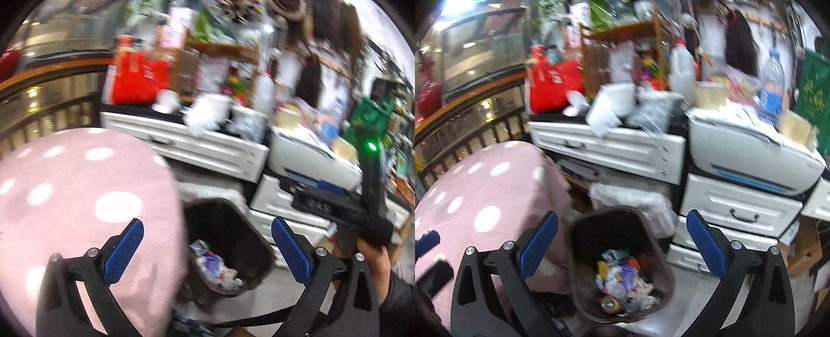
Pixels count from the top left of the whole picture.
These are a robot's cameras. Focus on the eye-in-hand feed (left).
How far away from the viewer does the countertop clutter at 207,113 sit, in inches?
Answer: Approximately 20.5 in.
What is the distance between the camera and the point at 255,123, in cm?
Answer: Close to 47.1 cm.
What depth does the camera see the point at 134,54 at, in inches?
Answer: 19.6 in, roughly.
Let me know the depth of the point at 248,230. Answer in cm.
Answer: The camera is 44.6 cm from the point at 248,230.
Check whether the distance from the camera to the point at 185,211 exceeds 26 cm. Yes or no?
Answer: Yes
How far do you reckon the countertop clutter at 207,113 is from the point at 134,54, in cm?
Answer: About 45.6 cm.
